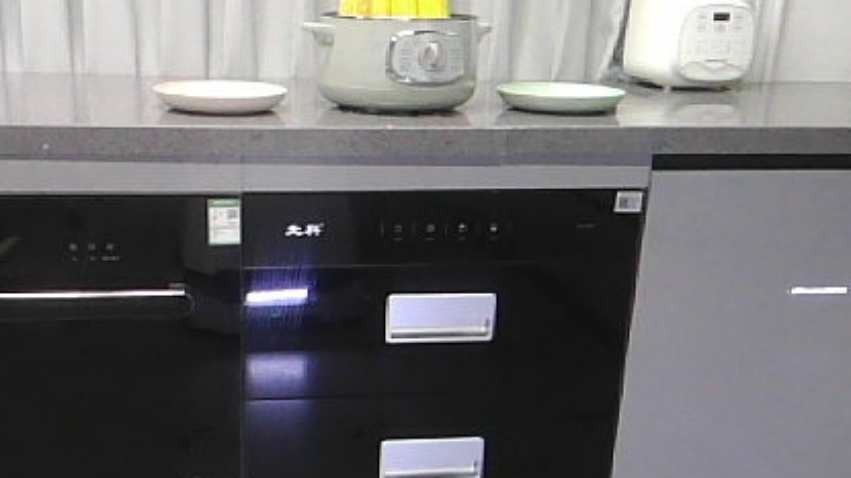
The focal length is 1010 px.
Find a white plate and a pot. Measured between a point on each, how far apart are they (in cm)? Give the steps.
White plate: at (214, 97), depth ≈ 142.1 cm
Pot: at (386, 62), depth ≈ 144.4 cm
Offset in the image plane ≈ 24.8 cm
Depth offset = 144.4 - 142.1 = 2.3 cm
Distance = sqrt(offset in the image plane^2 + depth offset^2) = sqrt(24.8^2 + 2.3^2) = 24.9 cm
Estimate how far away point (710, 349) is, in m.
1.58
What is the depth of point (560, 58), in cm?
201.0
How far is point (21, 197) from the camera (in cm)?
135.4
